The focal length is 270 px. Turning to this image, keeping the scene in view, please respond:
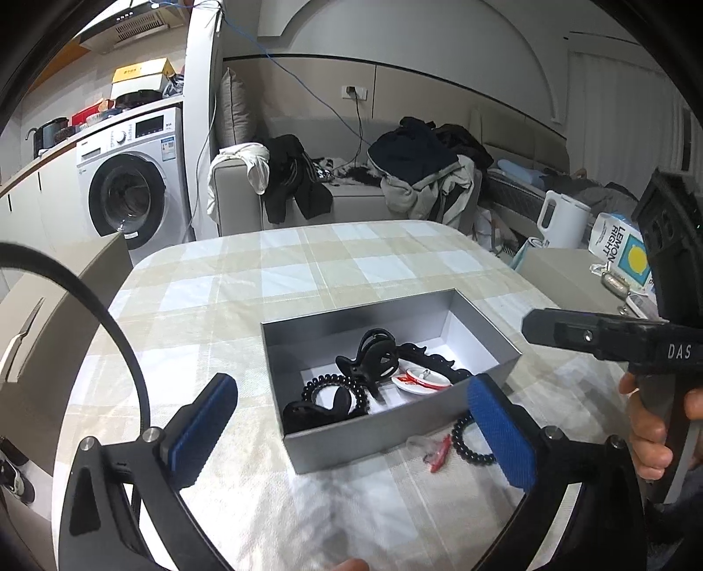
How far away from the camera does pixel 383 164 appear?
3.945 ft

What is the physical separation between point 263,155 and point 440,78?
159.8 cm

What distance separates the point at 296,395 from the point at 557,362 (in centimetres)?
29.8

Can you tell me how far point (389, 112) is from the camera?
5.122ft

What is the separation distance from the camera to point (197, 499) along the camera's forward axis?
0.128 meters

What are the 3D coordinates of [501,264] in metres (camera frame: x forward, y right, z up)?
(0.453, 0.284, 0.068)

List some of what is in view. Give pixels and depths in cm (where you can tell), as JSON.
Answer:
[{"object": "white kettle", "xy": [565, 220], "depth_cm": 68.3}, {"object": "black coil bracelet", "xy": [470, 448]}, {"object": "grey open box", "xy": [325, 444], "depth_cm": 14.1}, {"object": "lemon carton", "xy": [624, 255]}, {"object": "small red clip", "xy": [440, 455], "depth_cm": 16.1}, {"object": "washing machine", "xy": [132, 189], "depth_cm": 89.4}]

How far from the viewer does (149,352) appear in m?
0.232

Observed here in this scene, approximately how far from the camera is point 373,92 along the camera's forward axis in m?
1.443

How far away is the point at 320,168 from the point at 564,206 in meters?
1.109

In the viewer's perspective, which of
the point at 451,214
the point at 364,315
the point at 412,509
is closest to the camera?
the point at 412,509

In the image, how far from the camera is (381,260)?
0.427m

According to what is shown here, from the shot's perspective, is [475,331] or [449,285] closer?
[475,331]

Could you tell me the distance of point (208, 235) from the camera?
1.184m

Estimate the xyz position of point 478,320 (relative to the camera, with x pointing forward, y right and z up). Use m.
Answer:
(0.223, 0.113, -0.018)

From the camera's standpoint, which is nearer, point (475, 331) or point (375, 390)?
point (375, 390)

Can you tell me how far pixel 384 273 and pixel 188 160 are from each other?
113.8 cm

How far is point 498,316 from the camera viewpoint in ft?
1.055
